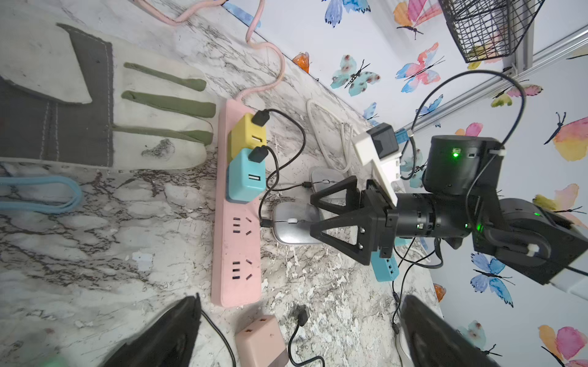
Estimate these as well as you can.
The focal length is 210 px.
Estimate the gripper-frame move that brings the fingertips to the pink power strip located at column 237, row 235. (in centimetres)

6.1 centimetres to the left, 5.0 centimetres down, 10.8 centimetres forward

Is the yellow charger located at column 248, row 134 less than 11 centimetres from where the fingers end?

No

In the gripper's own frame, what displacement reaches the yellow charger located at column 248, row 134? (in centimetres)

4.9 centimetres to the left, 3.8 centimetres up, 14.6 centimetres forward

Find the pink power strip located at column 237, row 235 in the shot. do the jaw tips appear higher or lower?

Lower

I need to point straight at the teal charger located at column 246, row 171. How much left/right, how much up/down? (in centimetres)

4.7 centimetres to the left, 1.3 centimetres up

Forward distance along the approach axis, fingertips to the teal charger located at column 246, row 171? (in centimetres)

11.6 centimetres

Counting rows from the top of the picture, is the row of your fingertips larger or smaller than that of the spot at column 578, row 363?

Smaller

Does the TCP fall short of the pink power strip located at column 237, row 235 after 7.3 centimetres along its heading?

Yes

